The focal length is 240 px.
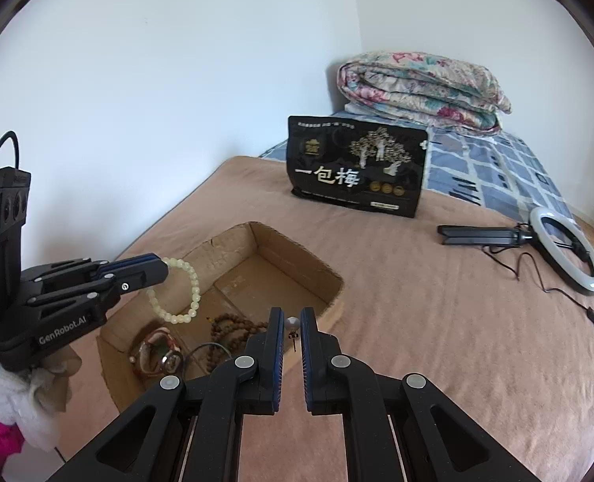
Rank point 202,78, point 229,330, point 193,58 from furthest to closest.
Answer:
1. point 202,78
2. point 193,58
3. point 229,330

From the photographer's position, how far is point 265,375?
0.073 m

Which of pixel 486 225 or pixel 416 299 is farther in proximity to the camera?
pixel 486 225

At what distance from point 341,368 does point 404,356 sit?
0.634ft

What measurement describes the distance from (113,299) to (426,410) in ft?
0.531

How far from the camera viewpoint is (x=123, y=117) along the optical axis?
0.324 m

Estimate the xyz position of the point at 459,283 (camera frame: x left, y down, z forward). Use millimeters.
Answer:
(-222, 55, 274)

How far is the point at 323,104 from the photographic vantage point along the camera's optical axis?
0.920 meters

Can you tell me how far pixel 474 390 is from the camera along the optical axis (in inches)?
6.64

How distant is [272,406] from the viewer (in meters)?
0.063

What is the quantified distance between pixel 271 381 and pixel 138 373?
0.259 meters

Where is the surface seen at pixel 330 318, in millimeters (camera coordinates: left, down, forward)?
(-34, 76, 229)

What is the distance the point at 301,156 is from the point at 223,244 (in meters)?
0.204

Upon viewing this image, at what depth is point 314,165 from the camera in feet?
1.306

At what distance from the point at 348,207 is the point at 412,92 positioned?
0.740 m

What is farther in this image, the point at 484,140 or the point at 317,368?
the point at 484,140

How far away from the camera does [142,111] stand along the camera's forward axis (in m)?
0.354

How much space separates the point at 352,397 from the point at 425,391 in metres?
0.024

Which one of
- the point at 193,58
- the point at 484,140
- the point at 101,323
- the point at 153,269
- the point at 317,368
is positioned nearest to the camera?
the point at 317,368

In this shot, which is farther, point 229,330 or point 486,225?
point 486,225

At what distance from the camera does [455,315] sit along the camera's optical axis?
9.51 inches

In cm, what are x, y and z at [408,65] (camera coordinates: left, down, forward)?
(-42.2, -66.7, 67.0)

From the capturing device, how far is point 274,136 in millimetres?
728
